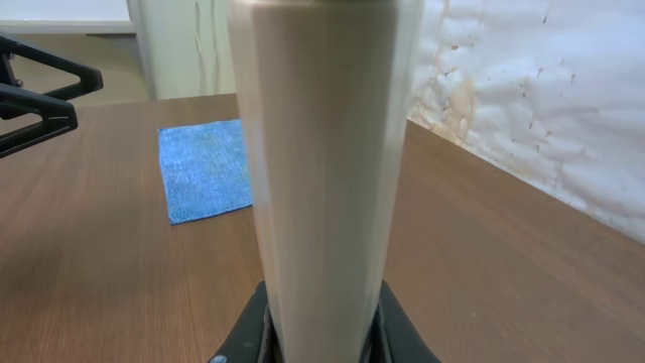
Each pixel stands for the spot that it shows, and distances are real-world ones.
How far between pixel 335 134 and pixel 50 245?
0.420 m

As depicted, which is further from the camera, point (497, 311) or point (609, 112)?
point (609, 112)

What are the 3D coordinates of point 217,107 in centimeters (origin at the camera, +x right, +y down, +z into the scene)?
(-23.0, -17.0, 73.2)

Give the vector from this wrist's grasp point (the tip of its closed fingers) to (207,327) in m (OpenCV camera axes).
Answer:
(-0.094, 0.087, 0.171)

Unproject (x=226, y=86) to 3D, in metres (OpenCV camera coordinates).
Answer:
(-0.420, -0.435, 1.468)

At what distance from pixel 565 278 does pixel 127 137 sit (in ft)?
2.196

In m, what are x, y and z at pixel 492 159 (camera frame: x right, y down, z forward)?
(0.283, -0.040, 0.543)

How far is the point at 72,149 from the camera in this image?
538 millimetres

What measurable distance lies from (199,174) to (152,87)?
41.13 inches

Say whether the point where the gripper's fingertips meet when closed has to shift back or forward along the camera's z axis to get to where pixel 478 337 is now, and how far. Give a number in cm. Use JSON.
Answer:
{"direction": "forward", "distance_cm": 17.2}

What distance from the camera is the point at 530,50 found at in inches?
18.21

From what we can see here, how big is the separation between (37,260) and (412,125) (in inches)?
24.53

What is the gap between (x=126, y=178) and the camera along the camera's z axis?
0.465 meters

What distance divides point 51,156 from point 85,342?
1.283 ft

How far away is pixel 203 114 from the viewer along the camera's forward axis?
69.2cm

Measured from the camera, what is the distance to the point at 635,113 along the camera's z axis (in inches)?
14.58

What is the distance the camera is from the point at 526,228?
0.398m

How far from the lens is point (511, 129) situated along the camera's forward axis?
0.506m

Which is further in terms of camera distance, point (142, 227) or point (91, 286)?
point (142, 227)

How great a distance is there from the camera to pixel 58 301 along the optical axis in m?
0.286

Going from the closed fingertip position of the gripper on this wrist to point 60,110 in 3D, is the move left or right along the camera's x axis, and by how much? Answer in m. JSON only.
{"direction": "left", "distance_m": 0.148}

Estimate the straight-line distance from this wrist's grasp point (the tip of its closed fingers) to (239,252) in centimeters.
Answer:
26.4

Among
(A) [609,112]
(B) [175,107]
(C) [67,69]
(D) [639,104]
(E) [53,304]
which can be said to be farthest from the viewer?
(B) [175,107]

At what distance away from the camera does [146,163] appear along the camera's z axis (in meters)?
0.504

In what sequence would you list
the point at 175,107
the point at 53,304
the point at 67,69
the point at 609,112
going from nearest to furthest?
the point at 67,69 → the point at 53,304 → the point at 609,112 → the point at 175,107

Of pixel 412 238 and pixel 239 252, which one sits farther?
pixel 412 238

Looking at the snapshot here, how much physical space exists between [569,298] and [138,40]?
1.425 metres
